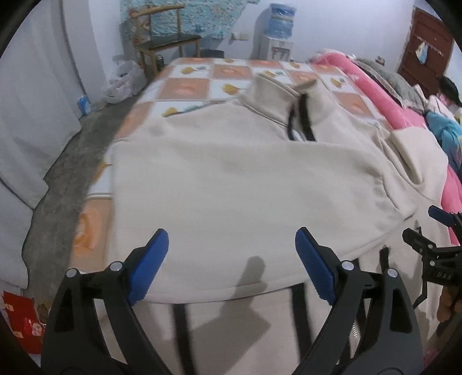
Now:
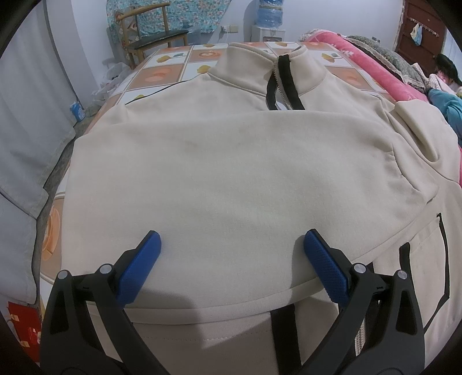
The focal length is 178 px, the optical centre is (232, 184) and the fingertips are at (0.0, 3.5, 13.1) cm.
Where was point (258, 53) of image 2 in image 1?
[283, 87]
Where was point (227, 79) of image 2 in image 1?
[255, 107]
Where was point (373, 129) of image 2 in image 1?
[368, 159]
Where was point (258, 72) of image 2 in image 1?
[281, 104]
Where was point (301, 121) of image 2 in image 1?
[313, 151]
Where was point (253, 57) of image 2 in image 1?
[278, 90]
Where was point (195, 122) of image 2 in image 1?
[233, 145]
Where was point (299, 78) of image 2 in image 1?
[314, 111]
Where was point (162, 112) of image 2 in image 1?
[201, 130]
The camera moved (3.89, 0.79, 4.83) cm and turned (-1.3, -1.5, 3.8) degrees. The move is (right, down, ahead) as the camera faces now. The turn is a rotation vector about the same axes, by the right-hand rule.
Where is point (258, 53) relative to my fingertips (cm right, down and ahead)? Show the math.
Match in image 1: (283, 87)
Lens distortion: too large to triangulate
Depth by eye ≈ 17.3 cm
Right of the camera ≈ 3.2 cm
Down from the camera ≈ -16.0 cm
From the fingertips = (right, down, depth) − fingertips = (3.2, -16.0, 17.3) − (0.0, 3.5, 13.1) = (3.2, -19.5, 4.2) cm
Between the fingers? no
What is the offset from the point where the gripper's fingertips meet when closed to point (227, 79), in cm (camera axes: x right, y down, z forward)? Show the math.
Match in image 1: (255, 107)
Lens distortion: too large to triangulate
Depth by eye ≈ 19.0 cm
Right of the camera ≈ -0.6 cm
Down from the camera ≈ -12.8 cm
From the fingertips = (right, down, depth) − fingertips = (-0.6, -12.8, 19.0) − (0.0, 3.5, 13.1) = (-0.6, -16.3, 5.9) cm
Between the fingers? no
